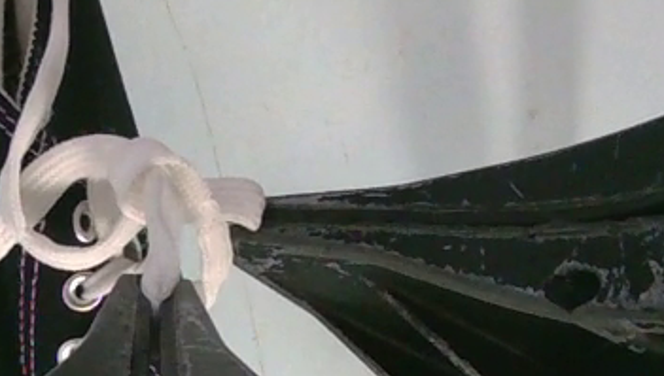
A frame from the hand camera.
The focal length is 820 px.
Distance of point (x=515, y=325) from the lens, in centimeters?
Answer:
It's 17.1 centimeters away.
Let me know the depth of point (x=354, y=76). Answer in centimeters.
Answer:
34.0 centimeters from the camera.
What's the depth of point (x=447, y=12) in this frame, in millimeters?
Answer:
Depth: 386 millimeters.
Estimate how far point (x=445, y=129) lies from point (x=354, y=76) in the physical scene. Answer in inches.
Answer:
Approximately 2.8 inches.
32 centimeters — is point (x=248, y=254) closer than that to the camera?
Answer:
yes
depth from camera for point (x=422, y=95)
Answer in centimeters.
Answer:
I'd estimate 37.8 centimeters.
